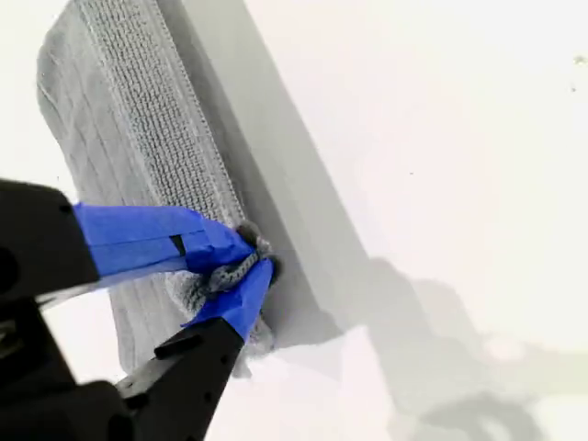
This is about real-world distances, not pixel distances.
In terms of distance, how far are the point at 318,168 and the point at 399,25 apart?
7.1cm

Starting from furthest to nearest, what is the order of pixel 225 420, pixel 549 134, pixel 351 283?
pixel 225 420 > pixel 351 283 > pixel 549 134

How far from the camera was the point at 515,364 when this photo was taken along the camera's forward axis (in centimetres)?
16.1

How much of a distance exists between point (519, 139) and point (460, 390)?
10.5 cm

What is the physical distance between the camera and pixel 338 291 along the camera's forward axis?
0.207 metres

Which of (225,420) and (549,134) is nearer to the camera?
(549,134)

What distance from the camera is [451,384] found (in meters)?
0.178

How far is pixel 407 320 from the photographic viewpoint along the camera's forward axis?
187mm

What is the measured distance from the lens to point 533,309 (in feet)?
0.508

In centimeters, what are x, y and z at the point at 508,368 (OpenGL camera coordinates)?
(8.2, -5.8, -16.3)

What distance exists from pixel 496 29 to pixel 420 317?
0.117 m

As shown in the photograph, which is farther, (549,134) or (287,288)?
(287,288)

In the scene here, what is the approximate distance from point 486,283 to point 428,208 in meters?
0.037

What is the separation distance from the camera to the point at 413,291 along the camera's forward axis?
0.600 feet

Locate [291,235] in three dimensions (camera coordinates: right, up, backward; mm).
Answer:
(-3, -8, -220)

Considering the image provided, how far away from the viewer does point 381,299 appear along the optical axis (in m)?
0.193

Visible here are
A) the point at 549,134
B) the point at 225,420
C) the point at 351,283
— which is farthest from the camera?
the point at 225,420

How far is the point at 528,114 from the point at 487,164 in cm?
2.2

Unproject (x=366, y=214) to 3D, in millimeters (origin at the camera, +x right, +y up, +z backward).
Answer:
(32, 2, -191)

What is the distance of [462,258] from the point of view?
6.61 inches

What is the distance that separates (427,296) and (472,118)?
2.97 inches

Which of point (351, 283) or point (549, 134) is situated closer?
point (549, 134)

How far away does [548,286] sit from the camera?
0.494 feet
